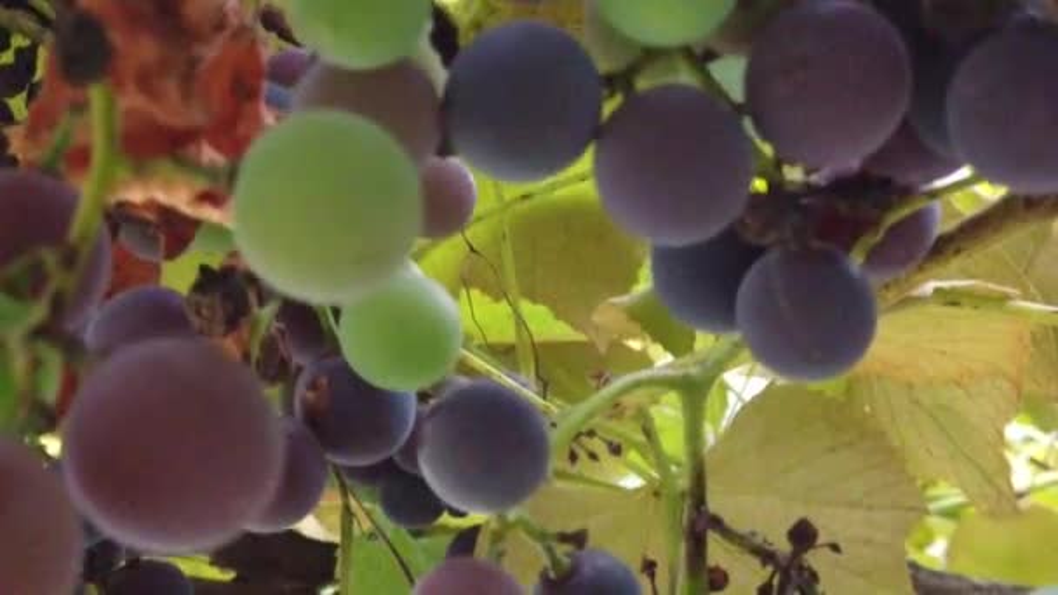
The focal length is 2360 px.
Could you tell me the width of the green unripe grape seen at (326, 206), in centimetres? 1.4
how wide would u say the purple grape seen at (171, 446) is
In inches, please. 0.6
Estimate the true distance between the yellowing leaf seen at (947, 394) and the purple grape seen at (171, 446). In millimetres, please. 228
